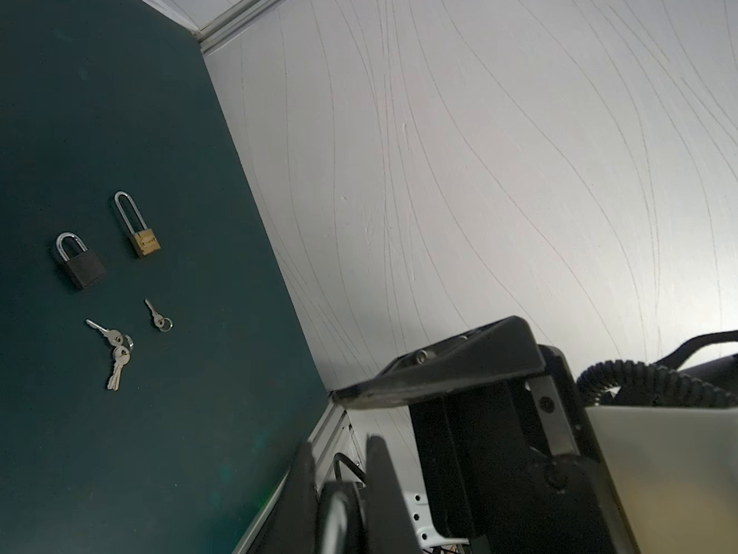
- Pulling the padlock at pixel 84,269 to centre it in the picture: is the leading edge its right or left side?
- right
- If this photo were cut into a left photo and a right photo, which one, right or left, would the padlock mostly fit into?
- left
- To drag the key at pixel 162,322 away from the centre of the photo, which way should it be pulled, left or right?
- left
